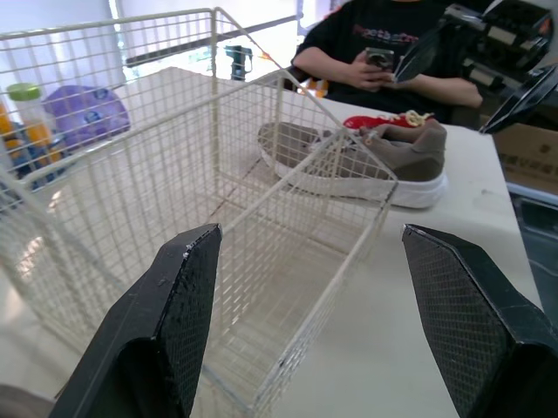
Prompt: Camera distance of the point at (406,239)? I need it in cm. Number only.
Response: 10.0

Prompt: What's the camera depth reading for the point at (249,326)? I need it in cm. Number only.
Response: 30.8

Prompt: Estimate the true distance between the point at (174,304) and the point at (13,370). I need it in cm. Number only.
Response: 29.6

Prompt: Nearer to camera: the point at (13,370), or the point at (174,304)?
Response: point at (174,304)

Prompt: Which is the closer of the two, the point at (14,313) or the point at (166,386)?
Response: point at (166,386)

